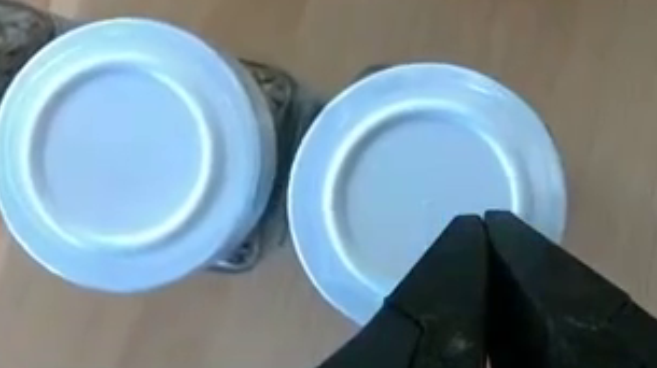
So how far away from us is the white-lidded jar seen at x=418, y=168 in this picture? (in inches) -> ~4.4 in
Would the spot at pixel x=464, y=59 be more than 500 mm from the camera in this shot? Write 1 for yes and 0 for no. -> 0
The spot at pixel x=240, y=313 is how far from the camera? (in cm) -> ~22.7 cm
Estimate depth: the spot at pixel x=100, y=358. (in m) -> ~0.234 m
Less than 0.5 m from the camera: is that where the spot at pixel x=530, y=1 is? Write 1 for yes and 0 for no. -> 1
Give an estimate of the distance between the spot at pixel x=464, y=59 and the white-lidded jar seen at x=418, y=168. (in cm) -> ~11.2 cm
